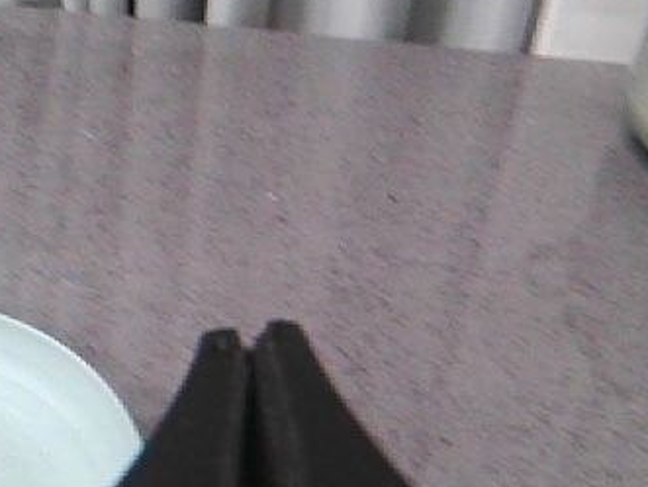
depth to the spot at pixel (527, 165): 60.8 centimetres
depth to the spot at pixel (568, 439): 41.6 centimetres
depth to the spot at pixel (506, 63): 74.0 centimetres
